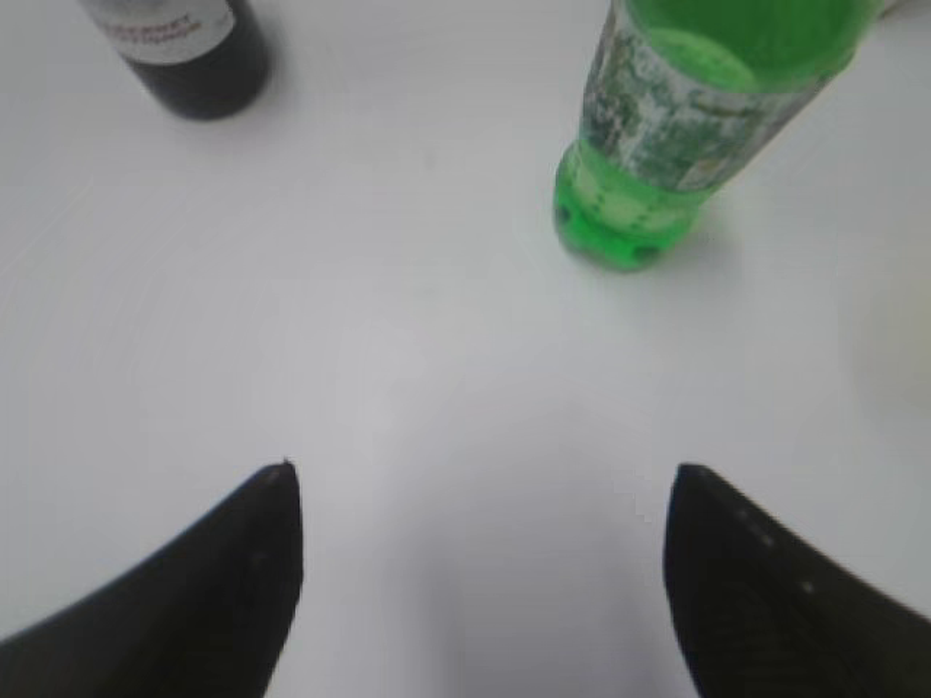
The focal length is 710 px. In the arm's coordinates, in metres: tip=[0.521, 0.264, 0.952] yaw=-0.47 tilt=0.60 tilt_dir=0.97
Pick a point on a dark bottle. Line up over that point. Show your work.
Dark bottle: pixel (195, 51)
Where the gripper would land: (435, 511)
Gap right in the image ~ -0.105 m
Gap up in the image ~ 0.183 m
Image right, in the arm's axes = (cos(yaw), sin(yaw)) = (cos(-0.47), sin(-0.47)) = (0.892, -0.453)
Image up, in the arm's axes = (-sin(yaw), cos(yaw)) = (0.453, 0.892)
Move = gap right * image right + gap up * image up = -0.105 * (0.892, -0.453) + 0.183 * (0.453, 0.892) = (-0.011, 0.211) m
Target = tip + move = (0.521, 0.264) + (-0.011, 0.211) = (0.510, 0.475) m
Distance to move = sqrt((-0.011)**2 + 0.211**2) = 0.211 m
Already lined up (within 0.02 m)? 0.211 >= 0.02, so no
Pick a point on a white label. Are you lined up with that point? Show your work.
White label: pixel (156, 32)
Where the gripper would land: (435, 511)
Gap right in the image ~ -0.116 m
Gap up in the image ~ 0.179 m
Image right, in the arm's axes = (cos(yaw), sin(yaw)) = (cos(-0.47), sin(-0.47)) = (0.892, -0.453)
Image up, in the arm's axes = (-sin(yaw), cos(yaw)) = (0.453, 0.892)
Move = gap right * image right + gap up * image up = -0.116 * (0.892, -0.453) + 0.179 * (0.453, 0.892) = (-0.022, 0.212) m
Target = tip + move = (0.521, 0.264) + (-0.022, 0.212) = (0.499, 0.476) m
Distance to move = sqrt((-0.022)**2 + 0.212**2) = 0.213 m
Lined up (within 0.02 m)? 0.213 >= 0.02, so no
